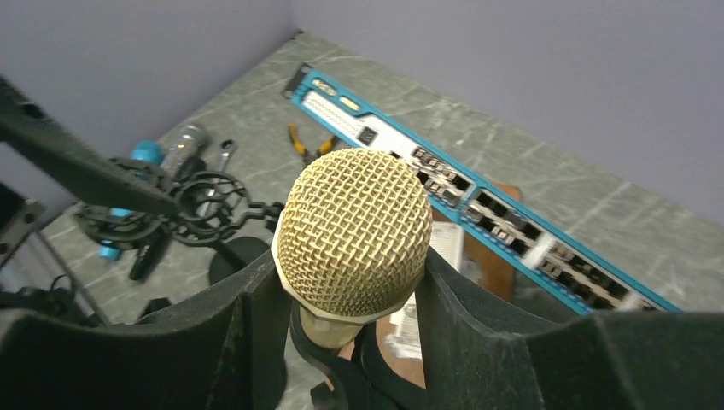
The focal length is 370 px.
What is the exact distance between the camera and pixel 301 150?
70.1 centimetres

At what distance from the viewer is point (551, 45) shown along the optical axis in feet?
1.797

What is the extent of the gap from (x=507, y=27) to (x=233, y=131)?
1.787ft

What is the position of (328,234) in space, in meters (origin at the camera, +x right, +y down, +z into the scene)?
(-0.011, 0.009, 0.101)

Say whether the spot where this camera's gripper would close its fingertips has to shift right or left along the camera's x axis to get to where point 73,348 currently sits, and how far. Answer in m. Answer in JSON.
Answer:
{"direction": "left", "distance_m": 0.026}

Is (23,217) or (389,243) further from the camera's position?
(23,217)

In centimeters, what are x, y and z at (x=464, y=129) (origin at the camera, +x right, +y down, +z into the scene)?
(18.4, -14.1, 70.9)

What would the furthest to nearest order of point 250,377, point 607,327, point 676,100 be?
point 676,100, point 250,377, point 607,327

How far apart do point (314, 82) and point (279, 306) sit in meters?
0.314

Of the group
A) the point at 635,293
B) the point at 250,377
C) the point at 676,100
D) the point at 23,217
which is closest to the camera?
the point at 250,377

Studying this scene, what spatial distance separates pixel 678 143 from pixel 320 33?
29.72 inches

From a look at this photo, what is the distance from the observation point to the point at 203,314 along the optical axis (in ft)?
0.248

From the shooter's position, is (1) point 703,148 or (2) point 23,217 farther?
(1) point 703,148

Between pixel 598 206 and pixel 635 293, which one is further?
pixel 598 206

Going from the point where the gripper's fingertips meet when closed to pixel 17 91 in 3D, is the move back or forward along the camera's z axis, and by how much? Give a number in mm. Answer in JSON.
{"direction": "forward", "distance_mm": 29}

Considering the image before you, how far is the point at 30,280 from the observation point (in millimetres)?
617

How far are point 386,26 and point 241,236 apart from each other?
496 mm

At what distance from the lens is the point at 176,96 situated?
31.34 inches

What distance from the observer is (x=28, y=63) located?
1.896 ft

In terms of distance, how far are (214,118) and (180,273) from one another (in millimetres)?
350

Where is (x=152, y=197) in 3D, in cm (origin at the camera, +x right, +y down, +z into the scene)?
(-11.9, -0.3, 20.2)

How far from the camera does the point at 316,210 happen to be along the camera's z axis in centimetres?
10.3

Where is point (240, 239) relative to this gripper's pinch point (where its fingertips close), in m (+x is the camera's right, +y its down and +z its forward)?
(-0.207, 0.042, 0.464)

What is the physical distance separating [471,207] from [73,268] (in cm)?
68.3

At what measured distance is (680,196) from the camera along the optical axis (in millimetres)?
576

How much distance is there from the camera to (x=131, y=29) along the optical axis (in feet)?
2.171

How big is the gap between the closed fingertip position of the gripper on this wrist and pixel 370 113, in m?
0.230
